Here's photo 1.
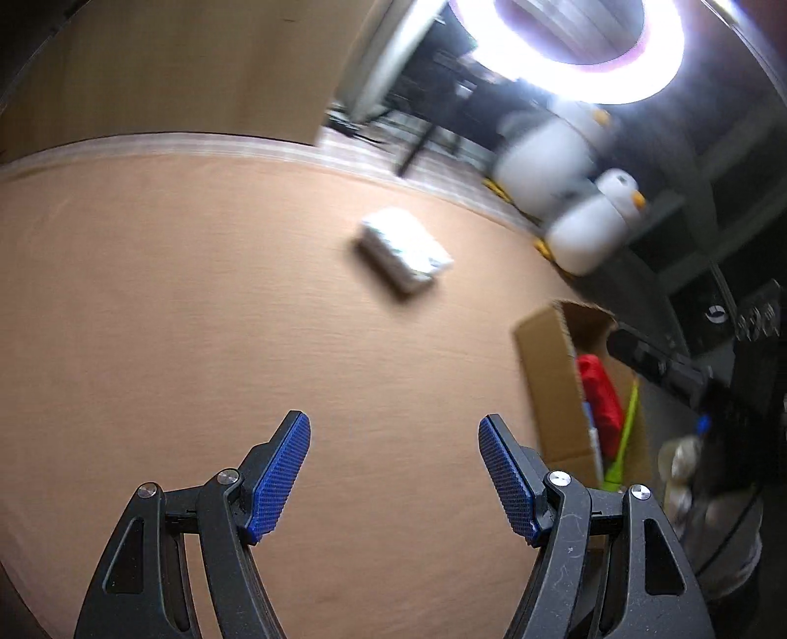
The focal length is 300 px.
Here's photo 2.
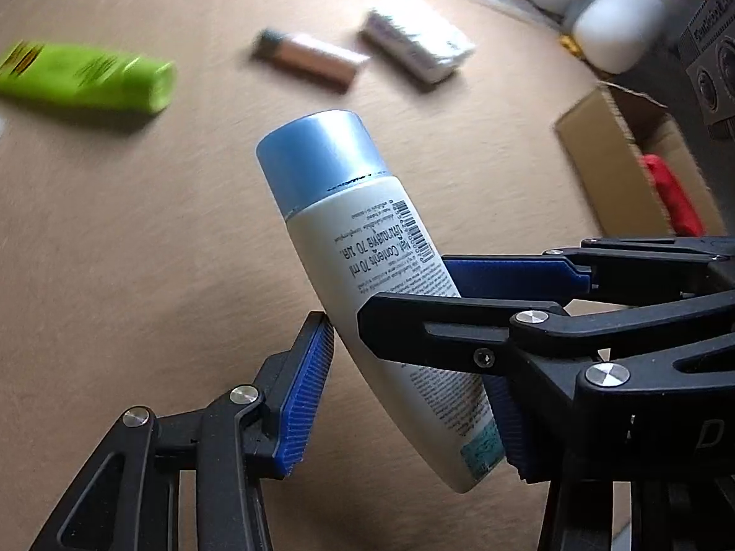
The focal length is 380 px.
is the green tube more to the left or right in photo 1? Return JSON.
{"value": "right"}
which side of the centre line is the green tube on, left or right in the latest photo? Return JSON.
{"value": "left"}
